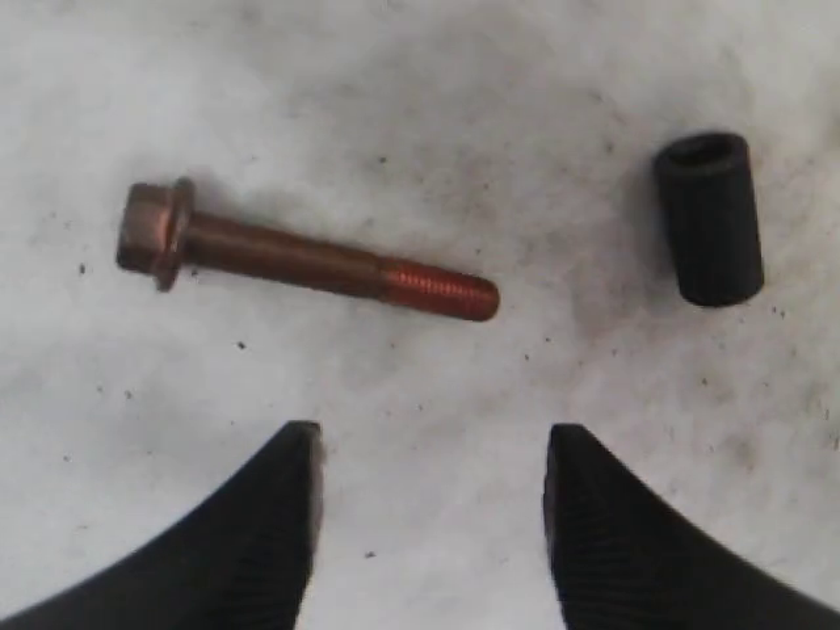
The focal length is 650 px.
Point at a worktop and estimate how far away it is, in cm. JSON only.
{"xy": [395, 80], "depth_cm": 12.0}
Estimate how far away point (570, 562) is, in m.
0.103
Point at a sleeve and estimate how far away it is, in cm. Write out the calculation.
Position in the image: (710, 218)
Endpoints: (664, 226), (756, 214)
Size in pixels = √((756 - 664)² + (226 - 214)²) = 93 px
Physical size ≈ 1.9 cm
Distance = focal length × physical size / size in pixels = 650 × 1.9 / 93 = 13.3 cm
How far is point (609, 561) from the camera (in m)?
0.086
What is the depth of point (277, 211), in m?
0.125
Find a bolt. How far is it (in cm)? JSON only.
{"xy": [302, 256], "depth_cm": 12.2}
